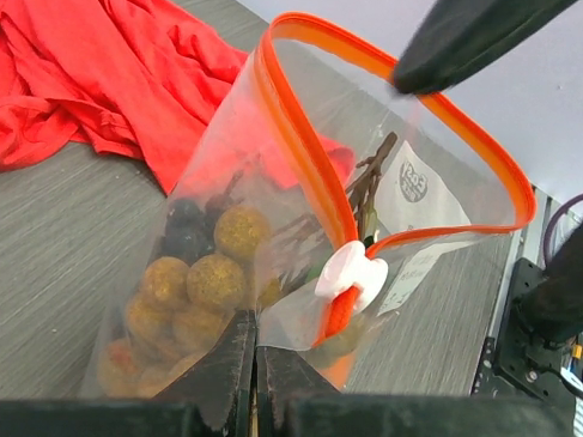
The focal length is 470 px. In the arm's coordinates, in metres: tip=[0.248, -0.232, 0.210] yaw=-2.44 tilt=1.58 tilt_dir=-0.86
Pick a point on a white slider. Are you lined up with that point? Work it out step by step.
White slider: at (348, 267)
Going straight down, the gripper lands at: (253, 322)
Offset right in the picture ≈ 0.003 m
Offset up in the picture ≈ -0.020 m, after correcting for the viewing angle (in raw pixels, the point is above the landing spot)
Picture right, in the arm's axes = (cos(yaw), sin(yaw)) = (cos(-2.44), sin(-2.44)) = (-0.764, -0.645)
Picture up, in the arm's axes = (-sin(yaw), cos(yaw)) = (0.645, -0.764)
Move = offset right × picture right + offset up × picture up = 0.003 × (-0.764, -0.645) + (-0.020) × (0.645, -0.764) = (-0.015, 0.013) m
New position = tip + move = (0.248, -0.232) + (-0.015, 0.013) = (0.233, -0.219) m
Distance to move = √((-0.015)² + 0.013²) = 0.01985 m
Lined up (within 0.02 m)? 0.01985 < 0.02, so yes
